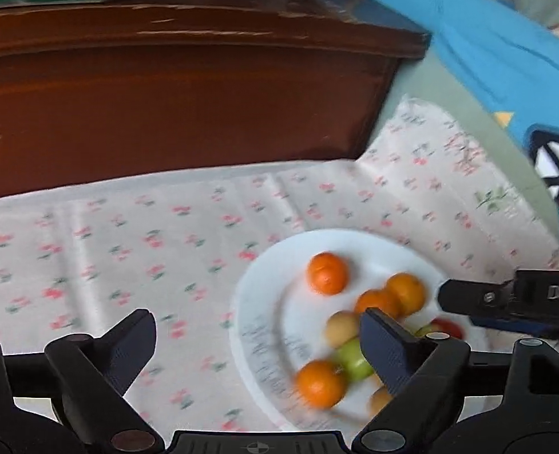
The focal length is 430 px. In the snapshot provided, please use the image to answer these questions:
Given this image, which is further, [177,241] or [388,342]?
[177,241]

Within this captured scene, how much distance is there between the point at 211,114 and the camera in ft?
1.15

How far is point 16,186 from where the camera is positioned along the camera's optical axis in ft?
0.99

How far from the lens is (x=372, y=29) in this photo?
0.34m

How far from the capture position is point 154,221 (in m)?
0.34

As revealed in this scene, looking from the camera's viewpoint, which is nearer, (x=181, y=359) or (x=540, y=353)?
(x=540, y=353)

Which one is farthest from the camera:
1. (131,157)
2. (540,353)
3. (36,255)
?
(131,157)

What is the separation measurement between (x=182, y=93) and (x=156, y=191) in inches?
3.55

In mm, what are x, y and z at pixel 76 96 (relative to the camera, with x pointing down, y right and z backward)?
(-95, -148, -276)

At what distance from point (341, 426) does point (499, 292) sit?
125mm

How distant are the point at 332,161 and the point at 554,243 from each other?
241 millimetres

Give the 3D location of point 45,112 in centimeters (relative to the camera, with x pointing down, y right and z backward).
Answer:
(-8.3, -17.1, -27.2)

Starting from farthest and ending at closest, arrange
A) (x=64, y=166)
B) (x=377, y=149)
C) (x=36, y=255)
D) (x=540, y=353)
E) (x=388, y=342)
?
1. (x=377, y=149)
2. (x=64, y=166)
3. (x=36, y=255)
4. (x=388, y=342)
5. (x=540, y=353)

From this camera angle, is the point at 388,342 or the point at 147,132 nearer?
the point at 388,342

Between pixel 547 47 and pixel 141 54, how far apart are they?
0.33 meters

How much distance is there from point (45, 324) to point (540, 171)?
39.4cm

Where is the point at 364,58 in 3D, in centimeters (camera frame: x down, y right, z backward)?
(-16.1, 8.3, -38.2)

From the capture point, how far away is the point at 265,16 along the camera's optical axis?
28.8cm

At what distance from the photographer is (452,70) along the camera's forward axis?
0.37m

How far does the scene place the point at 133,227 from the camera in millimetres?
327

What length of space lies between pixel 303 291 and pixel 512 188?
202 millimetres

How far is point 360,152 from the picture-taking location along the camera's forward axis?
48.0 cm

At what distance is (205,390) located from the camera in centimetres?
25.0
